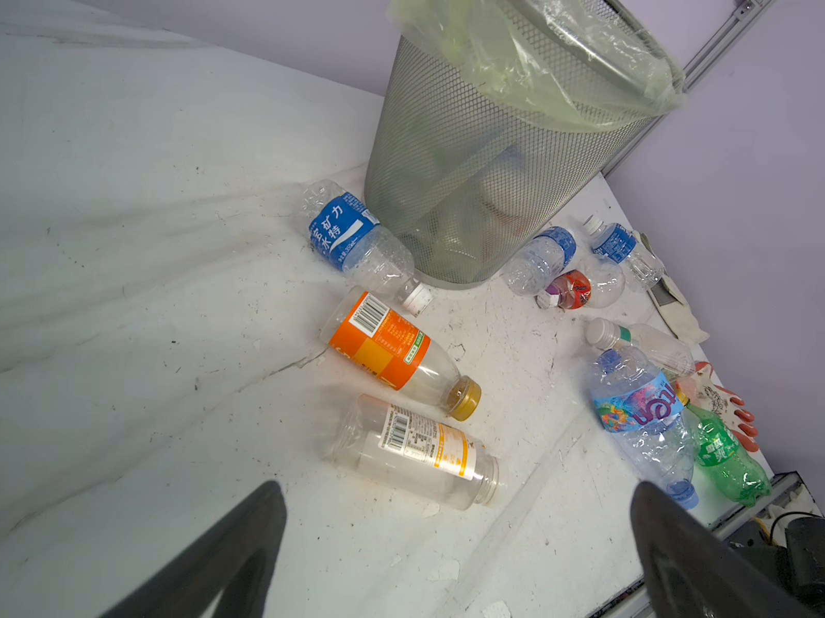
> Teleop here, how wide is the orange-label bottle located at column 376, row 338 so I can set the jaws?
7.3 centimeters
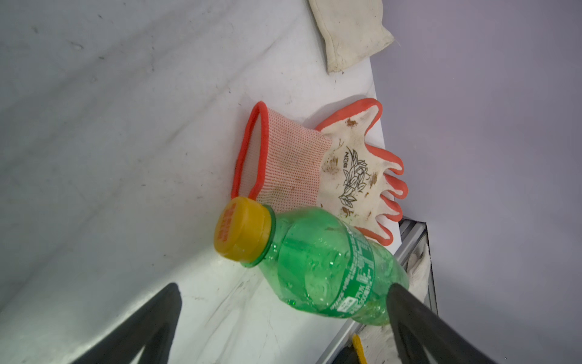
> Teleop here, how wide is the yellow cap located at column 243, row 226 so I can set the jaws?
2.9 centimeters
